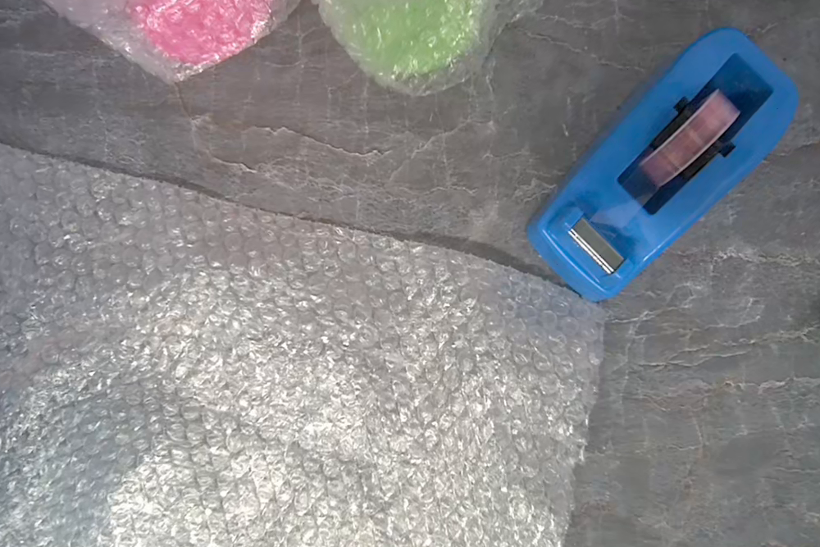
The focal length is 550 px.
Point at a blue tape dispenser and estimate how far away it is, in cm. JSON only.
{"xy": [685, 143], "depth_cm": 22.8}
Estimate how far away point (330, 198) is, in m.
0.287
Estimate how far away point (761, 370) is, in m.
0.278
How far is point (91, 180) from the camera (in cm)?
29.0
